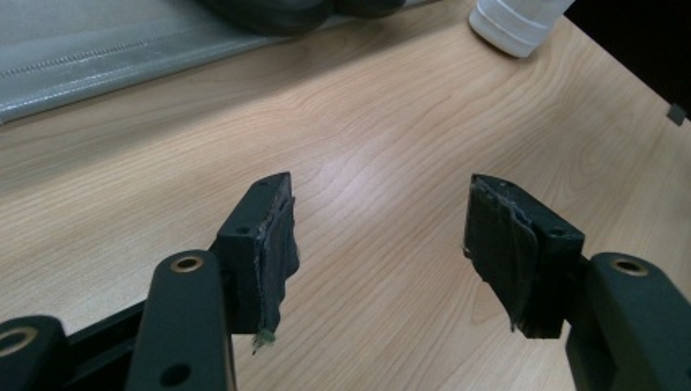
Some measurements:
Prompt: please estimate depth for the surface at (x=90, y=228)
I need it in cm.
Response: roughly 16.4 centimeters

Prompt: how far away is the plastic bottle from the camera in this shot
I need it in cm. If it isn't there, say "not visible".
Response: roughly 34.6 centimeters

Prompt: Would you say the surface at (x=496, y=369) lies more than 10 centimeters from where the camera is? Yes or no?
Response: yes

